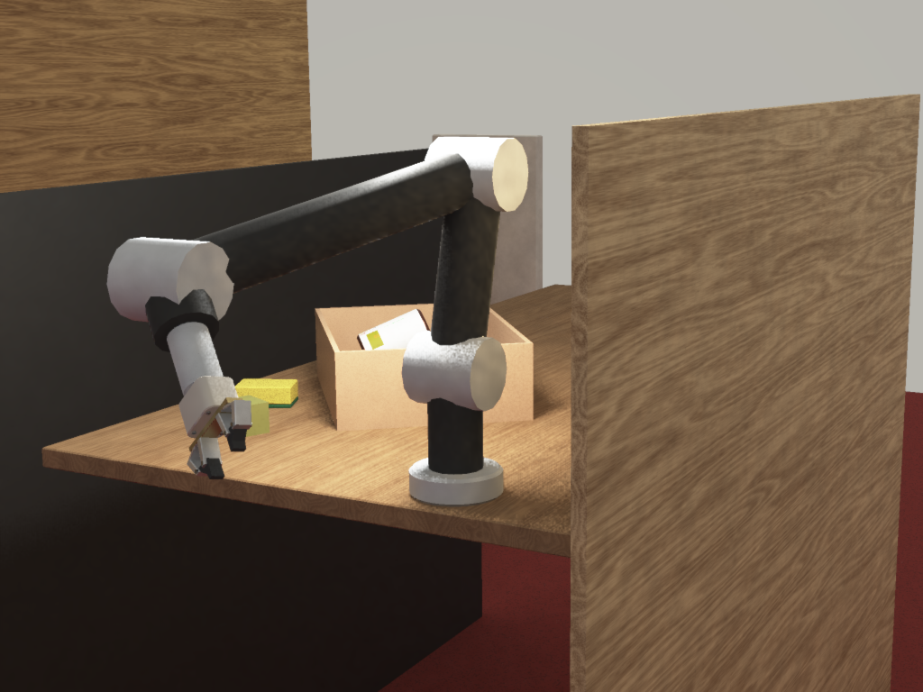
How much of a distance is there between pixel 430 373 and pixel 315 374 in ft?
2.638

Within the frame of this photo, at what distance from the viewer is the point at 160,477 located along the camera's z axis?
1.898 metres

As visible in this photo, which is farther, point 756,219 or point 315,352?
point 315,352

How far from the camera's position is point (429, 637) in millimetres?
3520

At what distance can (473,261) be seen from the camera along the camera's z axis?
1695 millimetres

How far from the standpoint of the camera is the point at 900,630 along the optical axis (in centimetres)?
364.1

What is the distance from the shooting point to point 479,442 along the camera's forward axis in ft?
5.668

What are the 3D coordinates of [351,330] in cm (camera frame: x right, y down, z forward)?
(-19.3, -2.8, 244.6)

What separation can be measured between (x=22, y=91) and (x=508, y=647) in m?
3.597

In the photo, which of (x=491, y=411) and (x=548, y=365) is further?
(x=548, y=365)

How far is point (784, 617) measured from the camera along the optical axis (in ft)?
7.751

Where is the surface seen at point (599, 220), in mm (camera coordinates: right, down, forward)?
(153, -139, 1536)

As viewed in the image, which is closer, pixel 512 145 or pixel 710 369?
pixel 512 145

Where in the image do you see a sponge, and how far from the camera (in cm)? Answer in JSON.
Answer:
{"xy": [270, 391], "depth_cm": 221.4}

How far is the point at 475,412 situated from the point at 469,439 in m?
0.034

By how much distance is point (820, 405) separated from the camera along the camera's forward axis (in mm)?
2455

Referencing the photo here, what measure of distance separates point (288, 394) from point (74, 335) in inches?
16.26

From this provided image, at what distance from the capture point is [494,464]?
5.774ft
